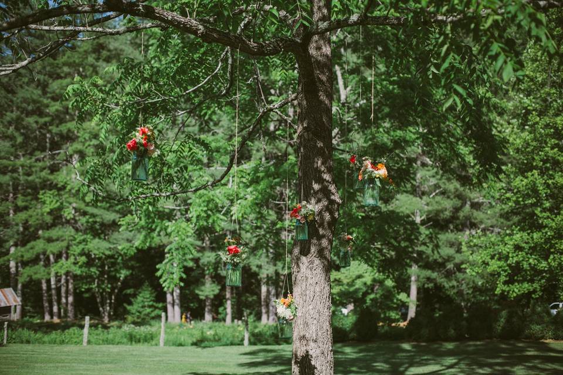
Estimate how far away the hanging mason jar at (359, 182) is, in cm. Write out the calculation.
Edges: (357, 176), (357, 189)
Physical size ≈ 16.7 cm
Size in pixels = 189 - 176 = 13 px
Focal length ≈ 480 px
Depth = focal length * physical size / size in pixels = 480 * 16.7 / 13 = 616.6 cm
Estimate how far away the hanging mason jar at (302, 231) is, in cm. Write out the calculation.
Edges: (298, 220), (298, 241)
Physical size ≈ 23.4 cm
Size in pixels = 241 - 220 = 21 px
Depth = focal length * physical size / size in pixels = 480 * 23.4 / 21 = 534.9 cm
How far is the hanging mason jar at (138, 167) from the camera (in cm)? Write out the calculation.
Edges: (140, 151), (139, 180)
Physical size ≈ 33.6 cm
Size in pixels = sqrt((140 - 139)^2 + (180 - 151)^2) = 29 px
Depth = focal length * physical size / size in pixels = 480 * 33.6 / 29 = 556.1 cm
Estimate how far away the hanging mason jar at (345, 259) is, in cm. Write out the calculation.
Edges: (344, 249), (344, 267)
Physical size ≈ 26.1 cm
Size in pixels = 267 - 249 = 18 px
Depth = focal length * physical size / size in pixels = 480 * 26.1 / 18 = 696.0 cm
